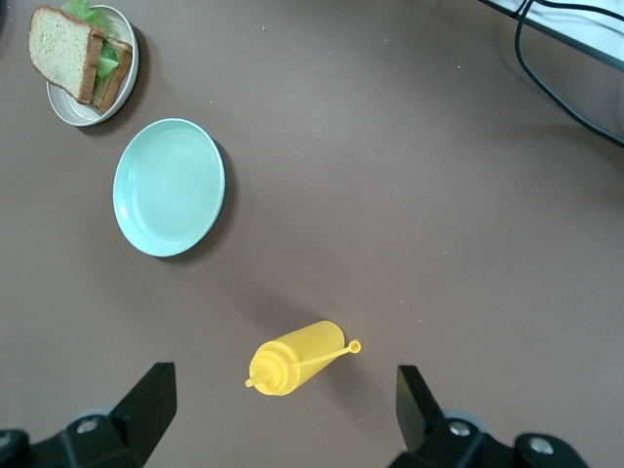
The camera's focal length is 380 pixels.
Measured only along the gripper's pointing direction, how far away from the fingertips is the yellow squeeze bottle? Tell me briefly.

Still 0.151 m.

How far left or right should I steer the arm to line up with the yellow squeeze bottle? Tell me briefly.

0.011 m to the left, approximately.

